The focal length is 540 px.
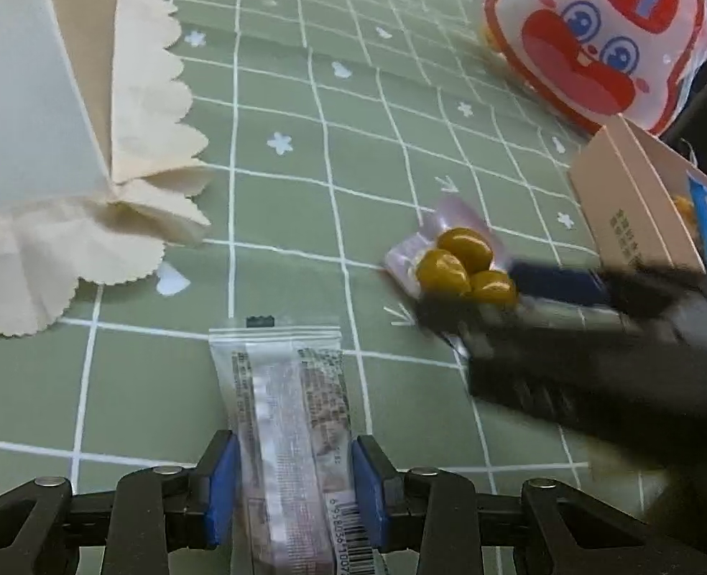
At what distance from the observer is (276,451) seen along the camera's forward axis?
14.3 centimetres

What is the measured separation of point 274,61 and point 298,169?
10.8 cm

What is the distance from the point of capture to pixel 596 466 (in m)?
0.23

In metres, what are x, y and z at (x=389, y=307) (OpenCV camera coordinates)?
(0.016, 0.009, 0.235)

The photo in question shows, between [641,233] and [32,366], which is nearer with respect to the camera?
[32,366]

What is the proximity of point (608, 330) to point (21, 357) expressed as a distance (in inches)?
7.39

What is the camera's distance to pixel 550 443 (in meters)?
0.23

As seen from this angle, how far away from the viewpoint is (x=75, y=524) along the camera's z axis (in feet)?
0.26

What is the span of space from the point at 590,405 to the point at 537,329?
0.101ft

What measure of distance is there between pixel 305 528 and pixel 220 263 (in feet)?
0.39

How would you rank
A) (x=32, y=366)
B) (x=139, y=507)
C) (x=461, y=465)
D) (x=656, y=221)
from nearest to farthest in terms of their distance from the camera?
(x=139, y=507) → (x=32, y=366) → (x=461, y=465) → (x=656, y=221)

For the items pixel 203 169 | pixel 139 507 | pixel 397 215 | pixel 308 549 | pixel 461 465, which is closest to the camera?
pixel 139 507

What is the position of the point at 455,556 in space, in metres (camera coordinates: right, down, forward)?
(0.016, 0.039, 0.071)

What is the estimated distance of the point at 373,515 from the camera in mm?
103

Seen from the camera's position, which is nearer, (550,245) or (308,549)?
(308,549)

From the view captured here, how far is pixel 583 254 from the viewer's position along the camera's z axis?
33.7cm

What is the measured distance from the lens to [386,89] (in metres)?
0.36

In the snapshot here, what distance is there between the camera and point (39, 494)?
0.253 feet

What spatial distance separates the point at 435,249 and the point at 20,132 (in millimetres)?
185

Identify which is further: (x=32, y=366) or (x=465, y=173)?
(x=465, y=173)

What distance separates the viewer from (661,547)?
0.224 ft

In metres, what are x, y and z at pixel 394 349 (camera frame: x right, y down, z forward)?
(0.017, 0.025, 0.222)

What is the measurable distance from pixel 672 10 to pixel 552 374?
43.6 centimetres
